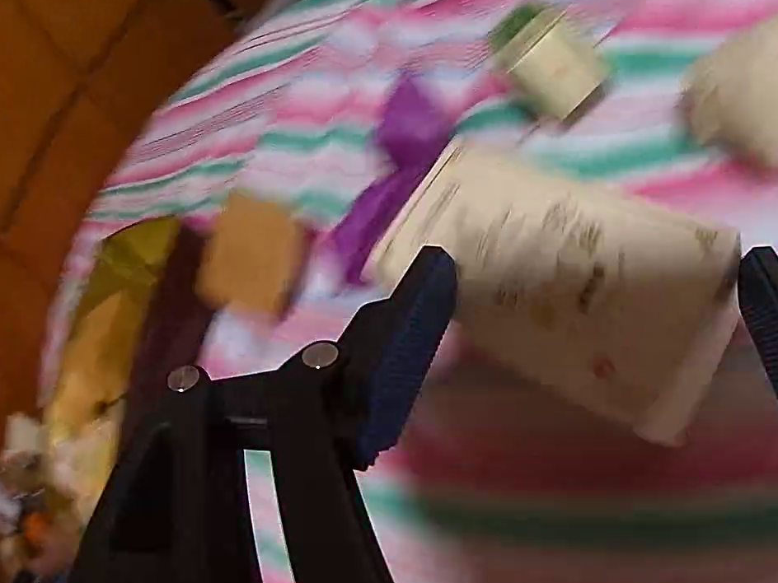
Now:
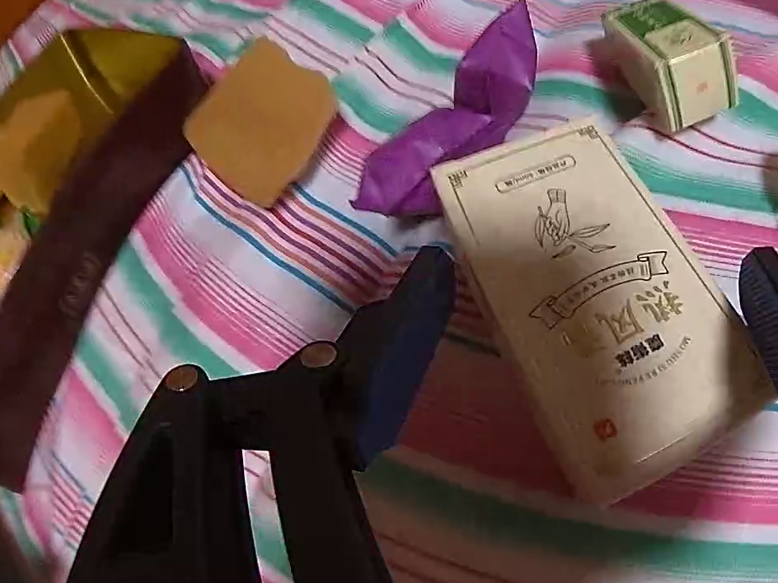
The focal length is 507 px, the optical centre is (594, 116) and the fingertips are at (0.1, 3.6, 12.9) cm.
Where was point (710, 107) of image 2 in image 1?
[582, 84]
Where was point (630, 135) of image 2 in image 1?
[539, 135]
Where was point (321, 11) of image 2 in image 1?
[280, 139]
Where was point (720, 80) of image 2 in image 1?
[573, 59]
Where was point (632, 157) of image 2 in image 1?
[550, 154]
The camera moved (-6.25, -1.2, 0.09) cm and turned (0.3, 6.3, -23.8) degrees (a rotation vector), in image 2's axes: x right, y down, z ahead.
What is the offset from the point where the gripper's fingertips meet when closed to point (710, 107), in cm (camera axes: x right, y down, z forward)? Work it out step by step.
Same point in image 1: (582, 84)
Lens distortion: small
Without the rotation = (582, 84) rotated by (-0.3, -6.3, 23.8) degrees = (541, 73)
Parallax in x = 541 − 710 = -169 px
Pixels from centre = 541 − 594 = -53 px
Depth = (focal length × move right − pixels from centre × move ahead) ÷ parallax = (507 × (-6.25) − (-53) × 0.09) ÷ (-169) = (-3168.75 − (-4.77)) ÷ (-169) = -3163.98 ÷ (-169) = 18.7 cm
Right of the camera = (x − centre x) × depth ÷ focal length = (710 − 594) × 18.7 ÷ 507 = 4.3 cm
Down from the camera = (y − centre y) × depth ÷ focal length = (107 − 116) × 18.7 ÷ 507 = -0.3 cm
Offset = (right, down, depth) − fingertips = (4.3, -0.3, 18.7) − (0.1, 3.6, 12.9) = (4.2, -3.9, 5.8) cm
Is that point where the fingertips would close? no
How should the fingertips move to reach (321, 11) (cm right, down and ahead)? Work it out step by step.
Same point in image 1: (280, 139)
Lens distortion: too large to triangulate
Estimated depth ≈ 26.3 cm
Right of the camera ≈ -16.1 cm
Down from the camera ≈ -6.2 cm
Offset = (right, down, depth) − fingertips = (-16.1, -6.2, 26.3) − (0.1, 3.6, 12.9) = (-16.2, -9.8, 13.4) cm
Is that point where the fingertips would close? no
